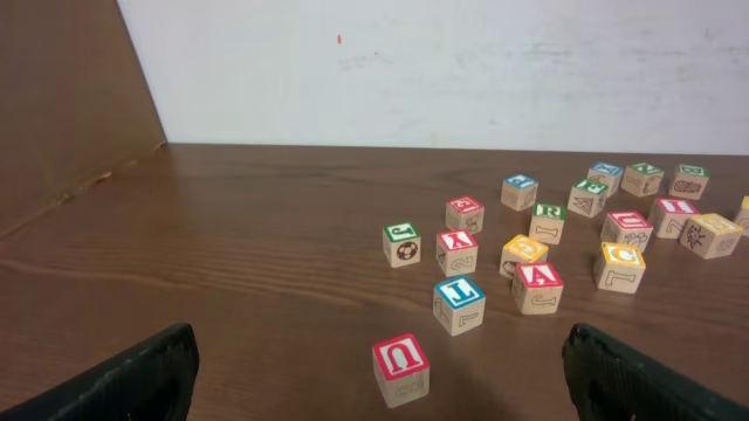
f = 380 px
(1) On which side, left or right, of the fingers is the blue-lettered cube seen at (519, 186)? Use a full sentence.
Solution: Relative to my fingers, the blue-lettered cube seen at (519, 186) is on my right.
(2) How far in front of the end effector tip, along its axis, is the blue-lettered cube seen at (519, 186), in m? Use a full sentence.
Solution: For the fingertips to be even with the blue-lettered cube seen at (519, 186), the arm must advance 0.328 meters.
